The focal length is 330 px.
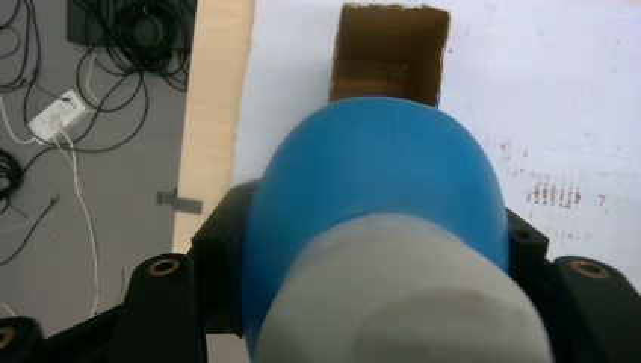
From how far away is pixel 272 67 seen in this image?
464mm

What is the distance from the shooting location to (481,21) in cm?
44.1

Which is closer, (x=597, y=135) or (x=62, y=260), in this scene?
(x=597, y=135)

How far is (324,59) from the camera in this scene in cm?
45.8

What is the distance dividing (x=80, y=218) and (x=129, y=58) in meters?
0.614

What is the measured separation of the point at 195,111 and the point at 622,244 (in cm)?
63.6

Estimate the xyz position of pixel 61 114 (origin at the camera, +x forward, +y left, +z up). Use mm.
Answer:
(1168, 933, 244)

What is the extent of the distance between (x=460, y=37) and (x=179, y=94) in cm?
98.7

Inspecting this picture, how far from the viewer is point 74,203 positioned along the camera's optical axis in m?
1.205

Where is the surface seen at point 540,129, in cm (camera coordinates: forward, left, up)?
(44.7, -30.1, 7.2)

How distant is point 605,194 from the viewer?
449 mm

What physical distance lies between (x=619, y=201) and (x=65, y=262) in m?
1.599

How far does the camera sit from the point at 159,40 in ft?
3.598

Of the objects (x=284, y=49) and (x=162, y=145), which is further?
(x=162, y=145)

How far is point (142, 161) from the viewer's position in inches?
46.50

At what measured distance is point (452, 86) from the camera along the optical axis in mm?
449
